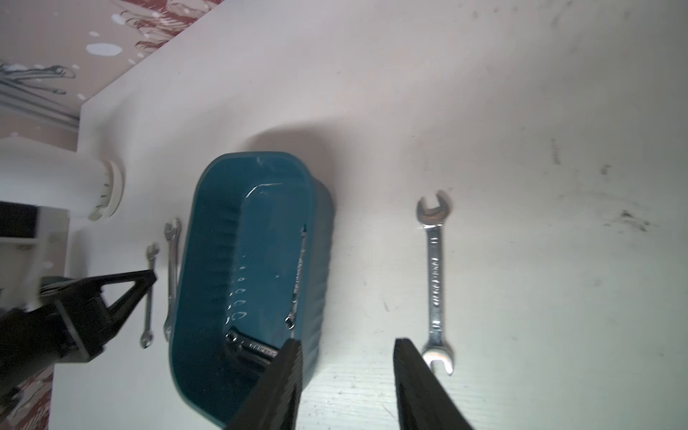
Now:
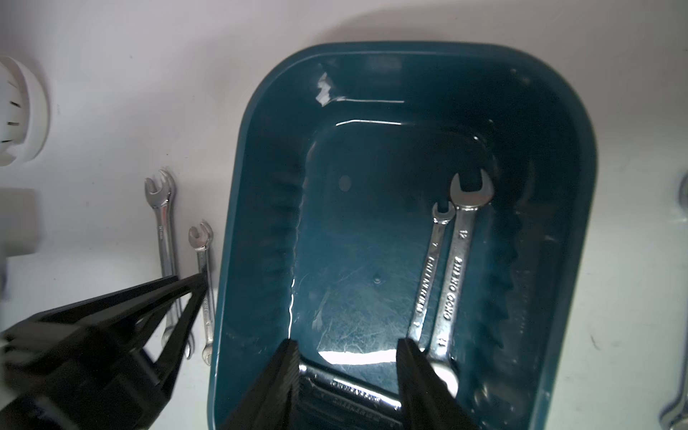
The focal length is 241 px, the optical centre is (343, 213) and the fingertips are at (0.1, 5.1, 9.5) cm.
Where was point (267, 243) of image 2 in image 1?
[212, 253]
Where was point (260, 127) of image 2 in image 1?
[204, 193]
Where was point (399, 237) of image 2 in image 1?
[286, 249]
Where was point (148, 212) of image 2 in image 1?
[165, 243]
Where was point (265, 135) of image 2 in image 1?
[208, 196]
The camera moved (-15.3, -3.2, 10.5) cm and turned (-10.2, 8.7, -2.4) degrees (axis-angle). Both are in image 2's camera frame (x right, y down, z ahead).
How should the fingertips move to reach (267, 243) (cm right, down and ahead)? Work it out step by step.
In image 1: (212, 253)
Lens distortion: small
Without the rotation = (212, 253) rotated by (10.2, -8.7, 2.4) degrees = (161, 205)
Disparity in x = 161 − 267 = -106 px
Pixels from centre = 161 − 343 = -182 px
Depth = (focal length × move right − pixels from centre × move ahead) / disparity = (241 × (-15.3) − (-182) × 10.5) / (-106) = (-3687.3 − (-1911)) / (-106) = -1776.3 / (-106) = 16.8 cm
Right of the camera = (x − centre x) × depth / focal length = (267 − 343) × 16.8 / 241 = -5.3 cm
Down from the camera = (y − centre y) × depth / focal length = (243 − 213) × 16.8 / 241 = 2.1 cm
From the fingertips = (right, down, depth) − fingertips = (-5.3, 2.1, 16.8) − (0.1, 5.1, 9.5) = (-5.4, -3.0, 7.3) cm
Between the fingers? no
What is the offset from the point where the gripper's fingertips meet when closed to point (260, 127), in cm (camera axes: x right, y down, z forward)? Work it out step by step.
In image 1: (204, 193)
Lens distortion: small
Without the rotation = (204, 193) rotated by (10.2, -8.7, 2.4) degrees = (146, 136)
Disparity in x = 146 − 260 = -114 px
Pixels from centre = 146 − 343 = -197 px
Depth = (focal length × move right − pixels from centre × move ahead) / disparity = (241 × (-15.3) − (-197) × 10.5) / (-114) = (-3687.3 − (-2068.5)) / (-114) = -1618.8 / (-114) = 14.2 cm
Right of the camera ≈ -4.9 cm
Down from the camera ≈ -4.8 cm
From the fingertips = (right, down, depth) − fingertips = (-4.9, -4.8, 14.2) − (0.1, 5.1, 9.5) = (-5.0, -9.9, 4.7) cm
Between the fingers? no
